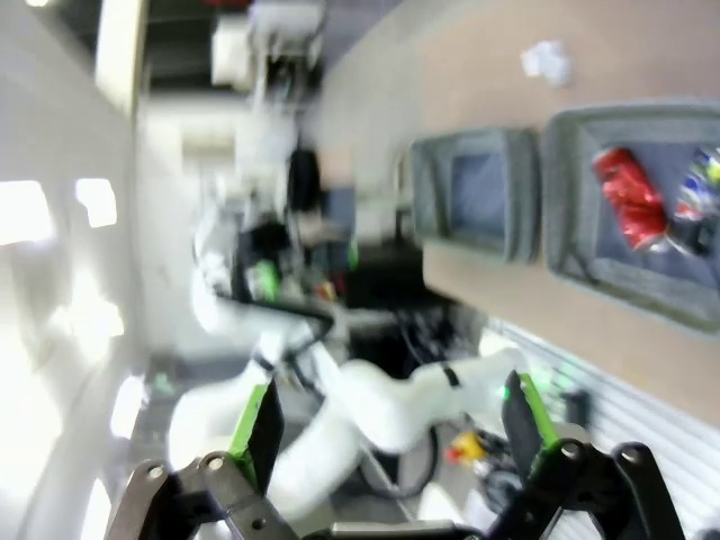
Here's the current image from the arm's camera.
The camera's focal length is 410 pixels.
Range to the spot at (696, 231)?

31.6 cm

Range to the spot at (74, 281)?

284.9 cm

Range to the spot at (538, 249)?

61.8 cm

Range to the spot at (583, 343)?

53.9 cm

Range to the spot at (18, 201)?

191.3 cm

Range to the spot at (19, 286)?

187.7 cm

